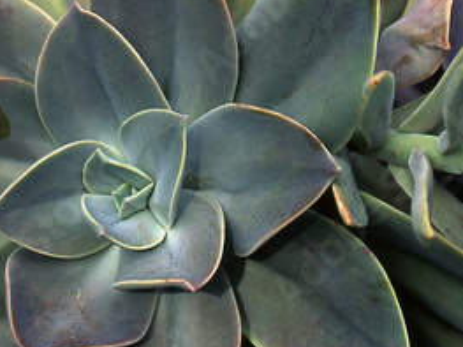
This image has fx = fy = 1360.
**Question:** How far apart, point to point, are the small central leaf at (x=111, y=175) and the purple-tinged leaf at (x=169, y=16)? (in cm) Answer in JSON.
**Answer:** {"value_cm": 6.2}

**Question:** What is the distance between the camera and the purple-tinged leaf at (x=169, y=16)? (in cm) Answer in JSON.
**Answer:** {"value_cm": 47.7}

